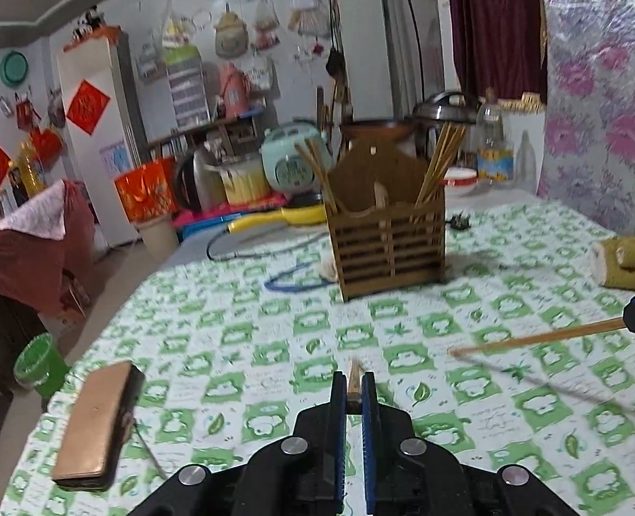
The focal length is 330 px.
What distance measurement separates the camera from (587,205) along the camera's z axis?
605 mm

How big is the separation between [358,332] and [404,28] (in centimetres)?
247.8

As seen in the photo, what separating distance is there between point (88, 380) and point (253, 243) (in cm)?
45.5

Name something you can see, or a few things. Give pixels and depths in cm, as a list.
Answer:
- tablecloth (245, 320): 41.6 cm
- wooden holder (387, 251): 40.3 cm
- brown flat case (95, 424): 24.7 cm

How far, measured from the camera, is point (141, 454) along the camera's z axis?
226mm

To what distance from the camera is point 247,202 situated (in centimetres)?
107.5

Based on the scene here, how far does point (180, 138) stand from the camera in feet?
6.81

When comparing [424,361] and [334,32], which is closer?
[424,361]

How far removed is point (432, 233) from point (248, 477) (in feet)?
1.24

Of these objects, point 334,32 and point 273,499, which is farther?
point 334,32

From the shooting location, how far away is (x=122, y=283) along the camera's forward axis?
184.0 cm

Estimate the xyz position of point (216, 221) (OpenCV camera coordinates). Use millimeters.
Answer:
(-326, -123, 1029)

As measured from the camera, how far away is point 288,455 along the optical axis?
7.1 cm

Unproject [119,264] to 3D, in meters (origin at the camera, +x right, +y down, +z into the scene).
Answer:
(-1.493, 0.000, 2.163)

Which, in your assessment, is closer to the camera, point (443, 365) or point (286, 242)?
point (443, 365)

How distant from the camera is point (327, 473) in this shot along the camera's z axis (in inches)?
2.68

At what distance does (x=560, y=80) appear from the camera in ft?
1.81

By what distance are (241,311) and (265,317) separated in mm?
45
